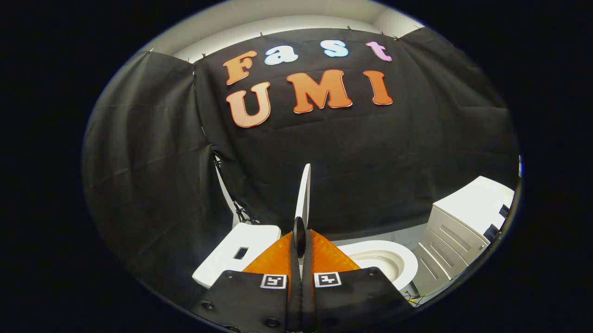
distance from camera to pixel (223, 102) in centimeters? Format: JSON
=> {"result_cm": 89.4}
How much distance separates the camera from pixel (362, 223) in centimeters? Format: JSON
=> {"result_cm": 115.7}
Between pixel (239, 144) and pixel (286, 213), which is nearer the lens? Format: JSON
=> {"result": "pixel (239, 144)"}
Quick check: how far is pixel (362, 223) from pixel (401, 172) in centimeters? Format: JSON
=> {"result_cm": 58.5}
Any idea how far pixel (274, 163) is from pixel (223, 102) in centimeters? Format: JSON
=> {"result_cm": 65.3}
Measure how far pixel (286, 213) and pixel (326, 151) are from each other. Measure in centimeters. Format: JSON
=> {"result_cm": 67.4}
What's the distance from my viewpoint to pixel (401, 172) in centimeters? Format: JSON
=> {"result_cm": 94.1}
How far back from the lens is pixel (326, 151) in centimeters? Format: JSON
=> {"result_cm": 95.1}
